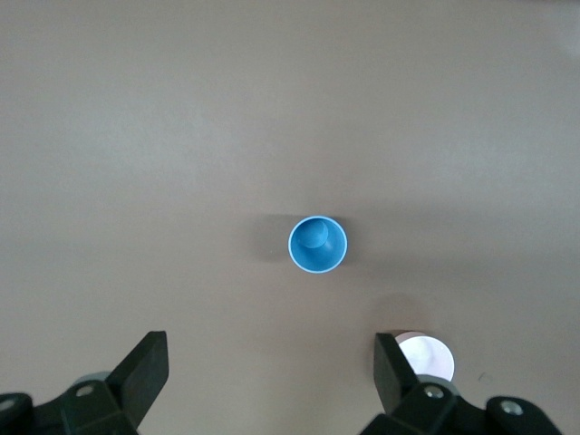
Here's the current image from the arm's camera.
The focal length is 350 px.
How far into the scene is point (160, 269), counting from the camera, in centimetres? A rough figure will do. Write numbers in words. Sixty centimetres.
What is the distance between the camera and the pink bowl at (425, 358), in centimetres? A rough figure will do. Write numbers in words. Sixty-three centimetres.
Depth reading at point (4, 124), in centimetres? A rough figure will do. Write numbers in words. Fifty-seven centimetres.
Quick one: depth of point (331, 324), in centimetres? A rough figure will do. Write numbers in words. Sixty-three centimetres.
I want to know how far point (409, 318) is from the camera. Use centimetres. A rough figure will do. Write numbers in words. Sixty-three centimetres.
